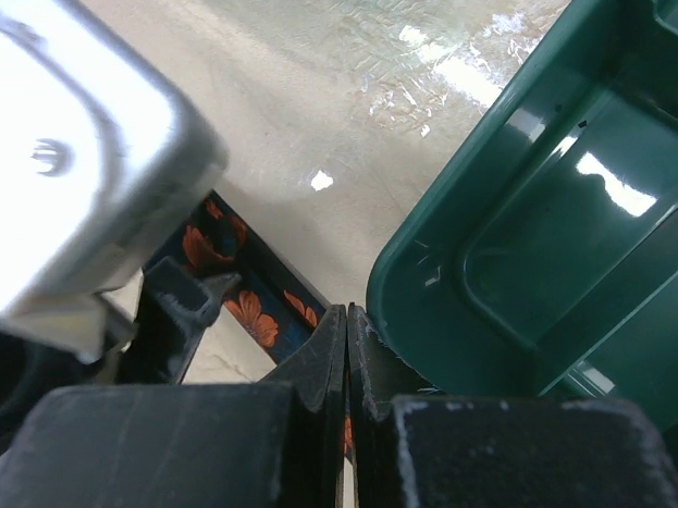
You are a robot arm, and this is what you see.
* **depth order pixel <594, 101> vs pixel <160, 446> - farther:** pixel <594, 101>
* **pixel <609, 165> vs pixel <521, 455> depth delta (mm):** 140
* **3D dist pixel <609, 165> to pixel <551, 277> (mm):** 52
* **pixel <146, 370> camera range (mm):** 146
* **pixel <626, 364> ↔ pixel <146, 370> distance (mm):** 188
* **pixel <160, 446>–pixel <594, 101> distance (mm):** 192
